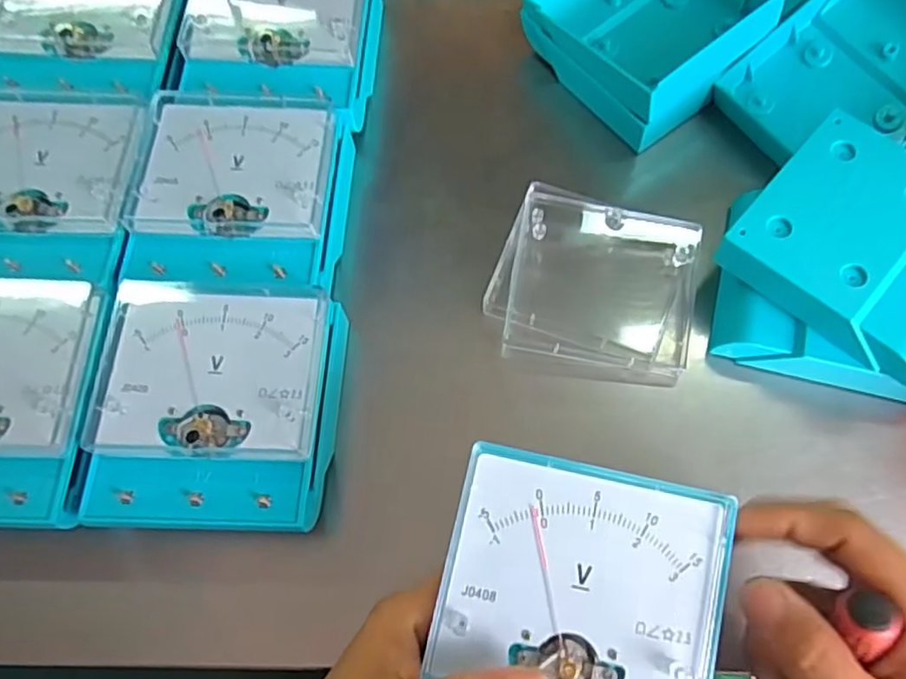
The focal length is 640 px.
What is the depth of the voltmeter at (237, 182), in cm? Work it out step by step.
Opposite edges: (133, 197), (349, 196)
Real size ≈ 11.9 cm
Size in pixels = √((349 - 133)² + (197 - 196)²) = 216 px
Distance from the camera = focal length × real size / size in pixels = 640 × 11.9 / 216 = 35.3 cm
